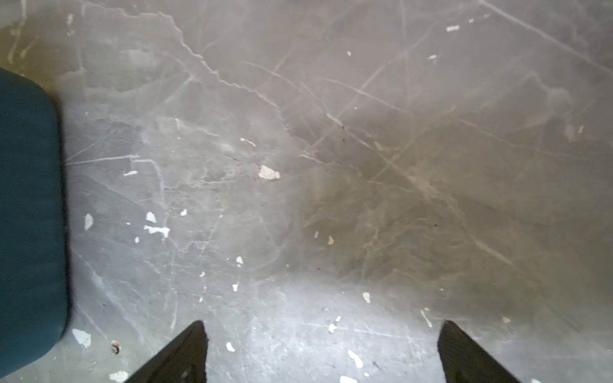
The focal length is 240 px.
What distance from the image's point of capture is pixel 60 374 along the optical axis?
206 millimetres

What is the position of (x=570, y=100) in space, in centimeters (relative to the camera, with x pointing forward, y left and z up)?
(11.5, -13.4, 4.3)

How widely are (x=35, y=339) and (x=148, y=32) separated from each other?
236mm

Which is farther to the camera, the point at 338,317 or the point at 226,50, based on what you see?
the point at 226,50

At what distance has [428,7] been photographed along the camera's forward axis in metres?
0.14

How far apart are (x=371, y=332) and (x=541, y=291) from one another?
3.51 inches

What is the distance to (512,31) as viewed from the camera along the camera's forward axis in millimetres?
124

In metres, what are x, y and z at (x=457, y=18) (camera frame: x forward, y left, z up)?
(0.132, -0.085, 0.090)

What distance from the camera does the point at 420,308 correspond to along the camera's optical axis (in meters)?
0.13

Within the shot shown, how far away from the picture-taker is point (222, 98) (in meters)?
0.18

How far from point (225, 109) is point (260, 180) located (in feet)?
0.18

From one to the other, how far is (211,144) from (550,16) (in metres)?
0.21

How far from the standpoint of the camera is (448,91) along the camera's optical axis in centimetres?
13.2

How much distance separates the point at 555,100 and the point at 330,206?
0.13 metres

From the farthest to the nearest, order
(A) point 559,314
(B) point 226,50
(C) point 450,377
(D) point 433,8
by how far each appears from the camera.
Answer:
(B) point 226,50, (D) point 433,8, (A) point 559,314, (C) point 450,377

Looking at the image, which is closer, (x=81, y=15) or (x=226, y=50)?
(x=226, y=50)

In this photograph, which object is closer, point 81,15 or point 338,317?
point 338,317

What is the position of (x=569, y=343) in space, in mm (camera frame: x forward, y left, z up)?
(109, -130, -70)

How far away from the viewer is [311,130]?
15.5 cm

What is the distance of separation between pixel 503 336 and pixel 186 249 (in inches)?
7.96

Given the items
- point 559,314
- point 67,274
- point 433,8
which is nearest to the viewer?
point 559,314

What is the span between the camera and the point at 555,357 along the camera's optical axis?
0.360 ft

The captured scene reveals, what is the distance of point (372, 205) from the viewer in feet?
0.46
